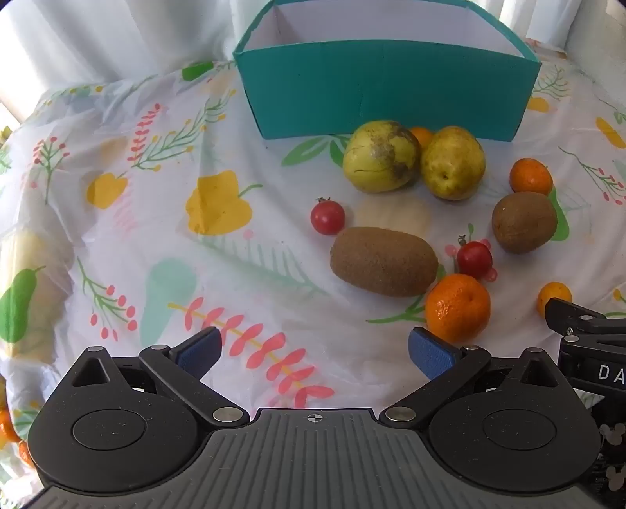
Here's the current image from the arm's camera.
How far away from the viewer does the teal box seen at column 385, row 90 sit? (Unit: cm) Answer in a sentence.
The teal box seen at column 385, row 90 is at a depth of 22.4 cm.
Is the floral plastic cloth seen at column 157, row 235 further away from the camera than the spot at column 263, row 291? Reply YES or NO.
YES.
Which object, the spot at column 133, row 283 or the spot at column 562, row 271, has more distance to the camera? Answer in a sentence.
Between the spot at column 133, row 283 and the spot at column 562, row 271, the one lying at greater depth is the spot at column 133, row 283.
Tell me how far into the scene the spot at column 157, row 277 sits, measured from the camera. (Unit: cm) Answer in a sentence.
The spot at column 157, row 277 has a depth from the camera of 23.9 cm.
Along the camera's depth axis, how much farther is the spot at column 407, row 187 than the spot at column 404, row 362? (Unit: cm) Answer in a sentence.
Measured from the camera, the spot at column 407, row 187 sits behind the spot at column 404, row 362 by 6.0 cm.
What is the distance between the camera and the spot at column 260, row 223? (Unit: cm) Answer in a sentence.
The z-distance from the camera to the spot at column 260, row 223 is 24.8 cm.
How much is the distance from the teal box seen at column 385, row 90 to the spot at column 407, row 187? (Unit: cm) Answer in a sentence.
Taking depth into account, the teal box seen at column 385, row 90 and the spot at column 407, row 187 are 9.1 cm apart.
